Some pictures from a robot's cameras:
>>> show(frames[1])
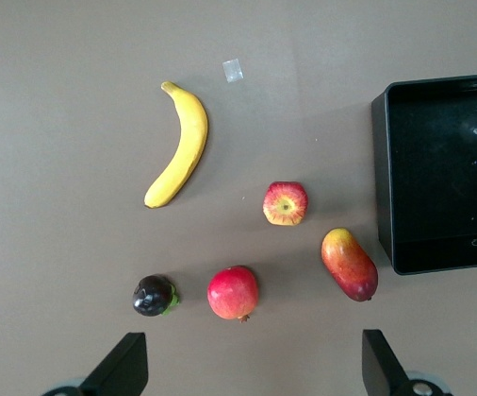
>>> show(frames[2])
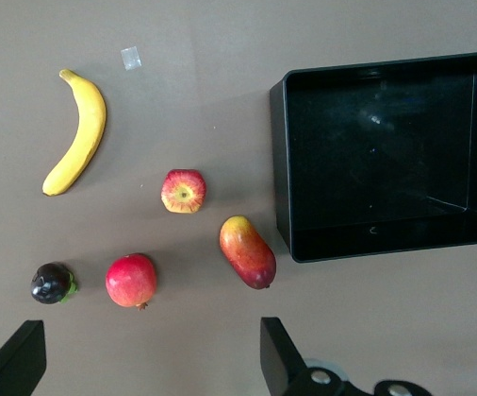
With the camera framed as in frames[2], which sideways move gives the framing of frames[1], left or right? Left.
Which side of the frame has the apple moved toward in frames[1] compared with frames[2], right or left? Right.
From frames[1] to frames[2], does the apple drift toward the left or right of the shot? Left.
